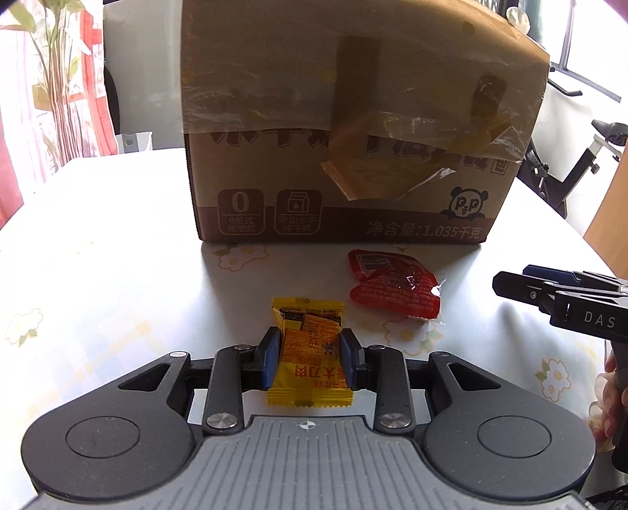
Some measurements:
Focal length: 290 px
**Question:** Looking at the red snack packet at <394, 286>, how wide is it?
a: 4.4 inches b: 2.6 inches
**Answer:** b

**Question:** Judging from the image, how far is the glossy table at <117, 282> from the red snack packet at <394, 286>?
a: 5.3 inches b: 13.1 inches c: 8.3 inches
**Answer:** c

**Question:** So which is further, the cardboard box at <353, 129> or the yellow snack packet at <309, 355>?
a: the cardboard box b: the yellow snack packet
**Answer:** a

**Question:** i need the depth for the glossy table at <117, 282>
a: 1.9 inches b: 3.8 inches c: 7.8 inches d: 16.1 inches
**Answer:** c

